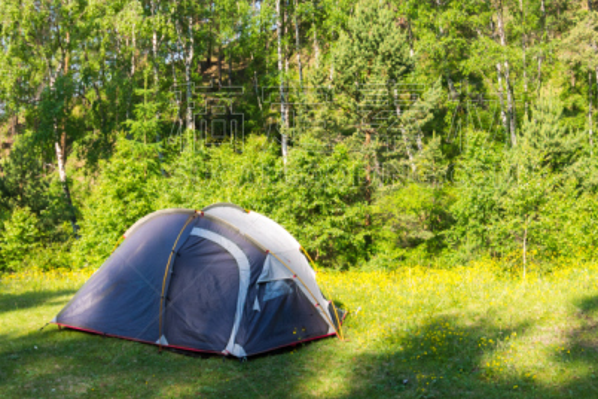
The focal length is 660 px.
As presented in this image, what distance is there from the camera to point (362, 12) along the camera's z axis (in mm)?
27924

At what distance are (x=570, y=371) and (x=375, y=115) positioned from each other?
20.2m

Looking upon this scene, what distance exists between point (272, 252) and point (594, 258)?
42.8ft

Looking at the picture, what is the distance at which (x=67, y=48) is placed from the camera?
33267 mm

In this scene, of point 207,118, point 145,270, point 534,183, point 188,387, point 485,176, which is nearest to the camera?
point 188,387

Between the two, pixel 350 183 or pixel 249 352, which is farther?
pixel 350 183

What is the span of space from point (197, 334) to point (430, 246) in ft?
56.9

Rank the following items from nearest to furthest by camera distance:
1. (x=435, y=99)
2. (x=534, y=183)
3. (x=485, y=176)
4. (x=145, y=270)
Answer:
(x=145, y=270) < (x=534, y=183) < (x=485, y=176) < (x=435, y=99)

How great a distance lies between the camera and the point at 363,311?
12.0 meters

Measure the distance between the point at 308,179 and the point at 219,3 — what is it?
574 inches

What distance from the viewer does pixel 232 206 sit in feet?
38.4

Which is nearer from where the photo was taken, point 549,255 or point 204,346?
point 204,346

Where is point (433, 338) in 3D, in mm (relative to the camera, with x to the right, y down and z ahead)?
(2076, 2111, 10228)

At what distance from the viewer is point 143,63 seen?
36.2 metres

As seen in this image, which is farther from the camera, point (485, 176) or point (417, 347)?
point (485, 176)

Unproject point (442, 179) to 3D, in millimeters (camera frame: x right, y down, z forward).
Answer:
(6134, -873, 27796)

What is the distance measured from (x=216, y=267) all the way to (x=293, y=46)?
29.5m

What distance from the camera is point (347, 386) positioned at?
8716mm

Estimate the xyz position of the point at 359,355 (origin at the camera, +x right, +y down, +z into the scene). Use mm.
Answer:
(897, 2247, 9851)

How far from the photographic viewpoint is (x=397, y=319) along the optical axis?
1135cm

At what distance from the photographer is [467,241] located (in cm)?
2322

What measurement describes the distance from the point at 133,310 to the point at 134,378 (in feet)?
5.95

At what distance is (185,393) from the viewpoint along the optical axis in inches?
340
